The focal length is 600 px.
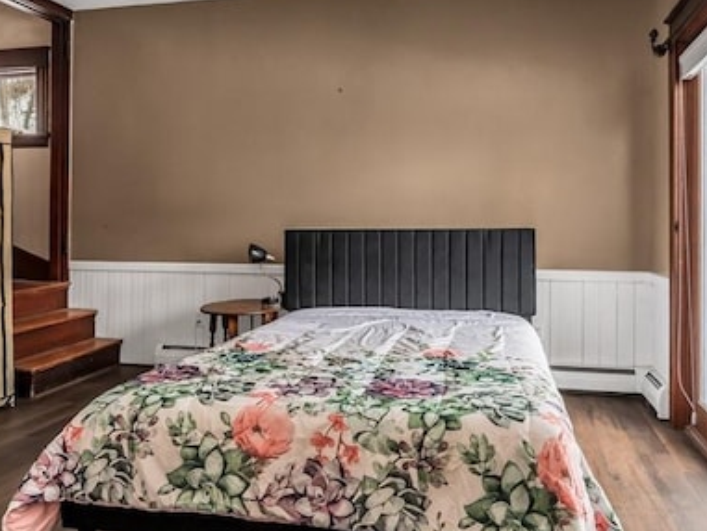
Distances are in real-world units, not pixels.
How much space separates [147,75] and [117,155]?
0.63 metres

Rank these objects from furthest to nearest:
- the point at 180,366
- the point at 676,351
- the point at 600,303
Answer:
1. the point at 600,303
2. the point at 676,351
3. the point at 180,366

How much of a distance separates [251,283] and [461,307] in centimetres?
153

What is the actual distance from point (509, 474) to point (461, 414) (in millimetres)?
199

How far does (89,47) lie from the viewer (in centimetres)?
457

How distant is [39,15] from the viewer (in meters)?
4.42

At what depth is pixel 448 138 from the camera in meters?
3.90

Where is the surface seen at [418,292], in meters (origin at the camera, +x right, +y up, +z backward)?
(0.42, -0.17, -3.80)

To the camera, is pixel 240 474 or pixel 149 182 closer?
pixel 240 474

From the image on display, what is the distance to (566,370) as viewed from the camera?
383 cm

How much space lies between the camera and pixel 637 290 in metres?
3.68

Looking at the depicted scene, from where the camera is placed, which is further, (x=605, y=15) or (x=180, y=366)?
(x=605, y=15)

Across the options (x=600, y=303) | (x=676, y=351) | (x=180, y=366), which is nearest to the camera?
(x=180, y=366)

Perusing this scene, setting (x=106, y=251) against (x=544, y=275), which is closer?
(x=544, y=275)

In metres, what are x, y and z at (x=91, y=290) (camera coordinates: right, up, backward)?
(-1.98, -0.18, -4.73)

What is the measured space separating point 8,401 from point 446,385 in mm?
2966

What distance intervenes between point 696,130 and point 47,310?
14.5 feet

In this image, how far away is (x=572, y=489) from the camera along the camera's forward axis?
1.53 meters

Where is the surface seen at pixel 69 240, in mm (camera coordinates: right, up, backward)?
(-2160, 202, -4730)

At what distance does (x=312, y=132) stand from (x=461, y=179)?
1.08 m

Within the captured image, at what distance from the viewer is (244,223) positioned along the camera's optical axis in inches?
171

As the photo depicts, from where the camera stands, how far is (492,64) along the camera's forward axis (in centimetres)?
380

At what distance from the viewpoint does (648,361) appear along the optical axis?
12.0 feet
